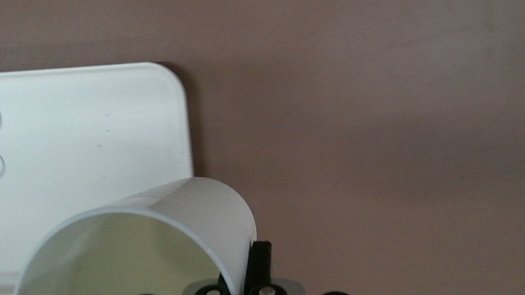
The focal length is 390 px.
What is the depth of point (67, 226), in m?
0.138
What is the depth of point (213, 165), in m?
0.351
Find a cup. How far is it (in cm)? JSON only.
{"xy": [103, 258], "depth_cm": 17.2}
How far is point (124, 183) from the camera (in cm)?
35.7
